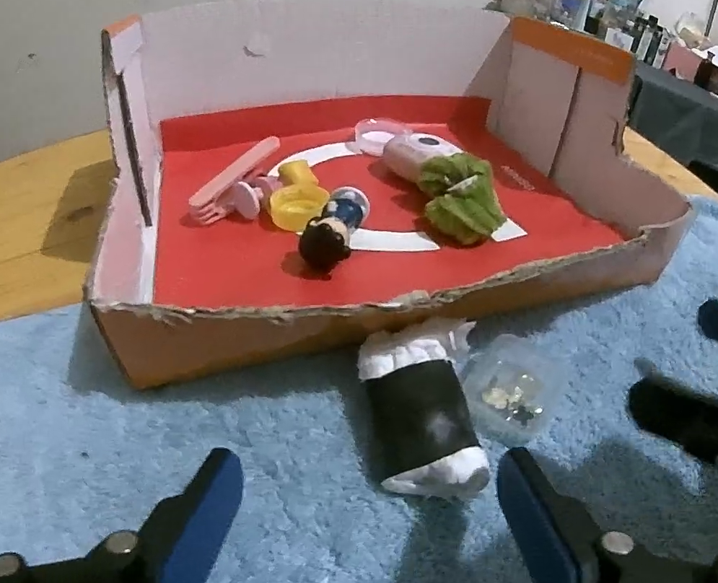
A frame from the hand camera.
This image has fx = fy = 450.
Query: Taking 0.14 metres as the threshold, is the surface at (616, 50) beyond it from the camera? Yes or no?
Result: Yes
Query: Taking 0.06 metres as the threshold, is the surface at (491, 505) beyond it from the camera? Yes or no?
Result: Yes
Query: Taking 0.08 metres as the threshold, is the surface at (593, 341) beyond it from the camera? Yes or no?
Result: Yes
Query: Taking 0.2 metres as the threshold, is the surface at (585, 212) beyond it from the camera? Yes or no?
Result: Yes
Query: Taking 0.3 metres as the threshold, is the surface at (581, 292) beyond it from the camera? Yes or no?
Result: No
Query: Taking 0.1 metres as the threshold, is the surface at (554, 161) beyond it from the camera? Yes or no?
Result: Yes
